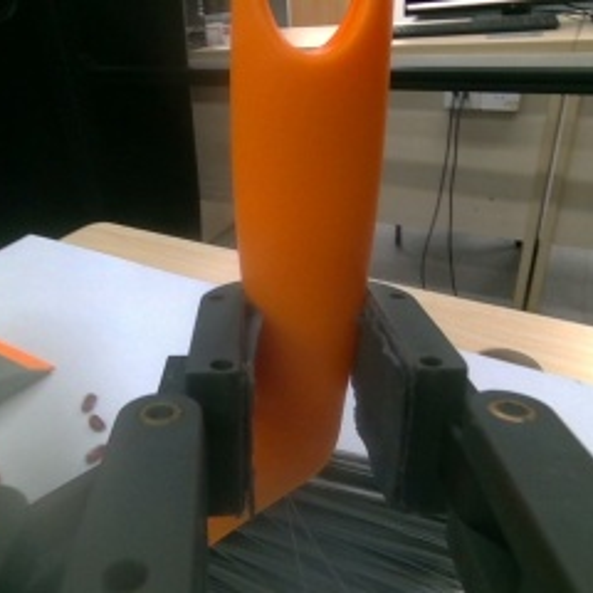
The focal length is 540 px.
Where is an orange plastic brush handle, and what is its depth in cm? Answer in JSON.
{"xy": [310, 92], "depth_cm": 7.5}
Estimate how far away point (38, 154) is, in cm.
112.8
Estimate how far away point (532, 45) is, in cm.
107.4
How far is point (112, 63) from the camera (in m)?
1.22
